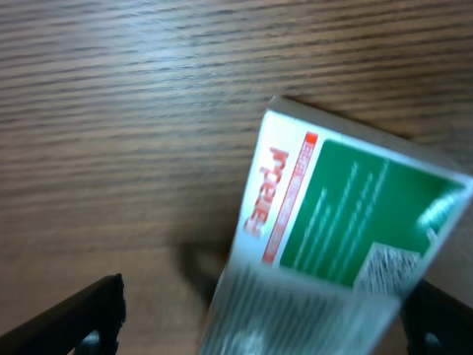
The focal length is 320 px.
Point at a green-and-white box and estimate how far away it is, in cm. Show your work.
Pixel: (357, 196)
Opposite edges: (238, 224), (420, 275)
Span in the image = √((420 - 238)² + (275 - 224)²) = 189 px
True span ≈ 4.9 cm
Depth = focal length · true span / span in the image = 320 · 4.9 / 189 = 8.3 cm
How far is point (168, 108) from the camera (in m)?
0.106
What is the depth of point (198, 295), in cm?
13.0
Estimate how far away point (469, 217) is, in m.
0.106
